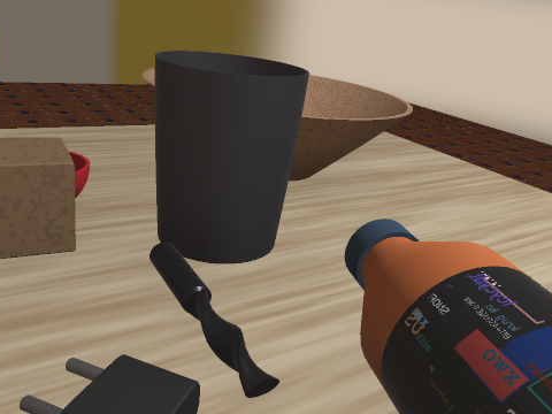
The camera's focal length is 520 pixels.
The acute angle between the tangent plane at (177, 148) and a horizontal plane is 87 degrees.
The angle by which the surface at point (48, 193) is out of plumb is 0 degrees.
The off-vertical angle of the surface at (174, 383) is 89 degrees.
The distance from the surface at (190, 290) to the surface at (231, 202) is 5 cm.
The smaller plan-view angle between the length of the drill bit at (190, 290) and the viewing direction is 34 degrees.
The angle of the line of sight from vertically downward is 68 degrees.
